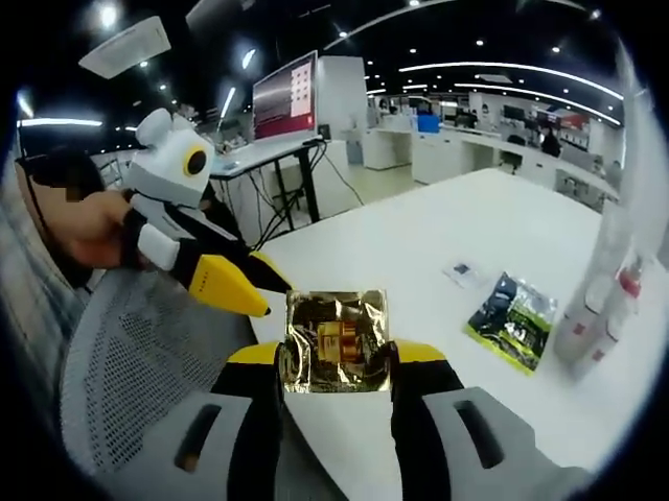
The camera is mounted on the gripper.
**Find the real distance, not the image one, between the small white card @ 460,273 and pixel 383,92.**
241.2 inches.

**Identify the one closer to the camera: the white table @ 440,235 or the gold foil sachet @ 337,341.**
The gold foil sachet.

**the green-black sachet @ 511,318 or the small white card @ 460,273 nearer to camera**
The green-black sachet.

